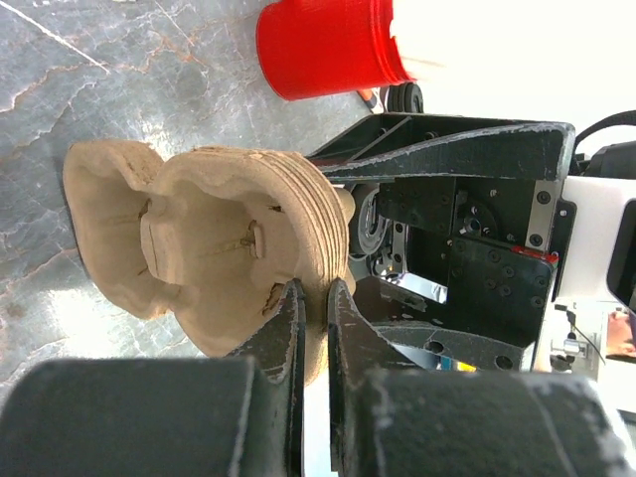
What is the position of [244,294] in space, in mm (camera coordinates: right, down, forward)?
(-38, 27, 190)

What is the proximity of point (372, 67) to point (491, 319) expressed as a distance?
27.0 centimetres

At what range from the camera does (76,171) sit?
21.1cm

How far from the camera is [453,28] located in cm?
31.8

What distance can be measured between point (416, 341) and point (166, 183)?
140 millimetres

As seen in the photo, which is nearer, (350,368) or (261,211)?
(350,368)

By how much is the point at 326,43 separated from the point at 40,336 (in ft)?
1.108

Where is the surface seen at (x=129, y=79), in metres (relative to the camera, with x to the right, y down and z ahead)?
(-0.148, -0.122, 0.295)

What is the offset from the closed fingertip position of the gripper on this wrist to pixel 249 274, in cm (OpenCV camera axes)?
(-3.5, -0.1, 4.5)

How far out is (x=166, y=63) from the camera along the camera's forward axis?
321 millimetres

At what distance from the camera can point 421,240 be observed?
0.751 feet

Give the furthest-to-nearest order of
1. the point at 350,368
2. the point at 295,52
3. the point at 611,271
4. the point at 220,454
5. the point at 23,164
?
the point at 295,52 → the point at 23,164 → the point at 611,271 → the point at 350,368 → the point at 220,454

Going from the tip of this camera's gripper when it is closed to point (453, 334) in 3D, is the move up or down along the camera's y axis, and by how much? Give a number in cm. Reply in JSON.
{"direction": "down", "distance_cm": 2.8}

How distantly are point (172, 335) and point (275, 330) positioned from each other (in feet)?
0.925

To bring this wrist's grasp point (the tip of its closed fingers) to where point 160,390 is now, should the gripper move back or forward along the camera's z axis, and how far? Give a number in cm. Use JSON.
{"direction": "back", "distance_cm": 11.7}

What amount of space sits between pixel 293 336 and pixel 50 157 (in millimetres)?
247

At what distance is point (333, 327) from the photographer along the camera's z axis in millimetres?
99

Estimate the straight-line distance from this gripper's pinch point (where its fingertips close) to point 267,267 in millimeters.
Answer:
42

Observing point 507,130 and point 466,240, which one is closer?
point 507,130

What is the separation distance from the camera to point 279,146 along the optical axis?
45.6 cm

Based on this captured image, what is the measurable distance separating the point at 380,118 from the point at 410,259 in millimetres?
85

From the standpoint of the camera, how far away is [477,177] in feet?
0.631

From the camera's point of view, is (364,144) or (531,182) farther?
(364,144)

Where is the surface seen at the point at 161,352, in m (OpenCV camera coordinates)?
(-0.140, 0.097, 0.334)

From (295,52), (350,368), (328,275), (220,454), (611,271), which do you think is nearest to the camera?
(220,454)

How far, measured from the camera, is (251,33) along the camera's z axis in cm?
40.5

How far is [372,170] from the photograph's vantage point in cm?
16.8
